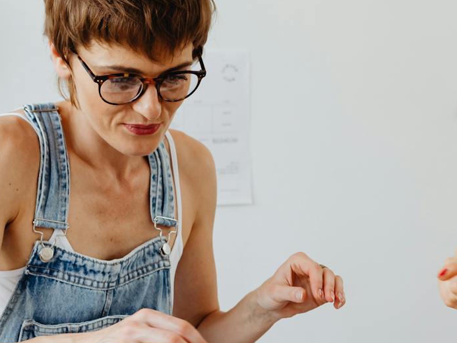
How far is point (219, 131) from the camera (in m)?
2.666
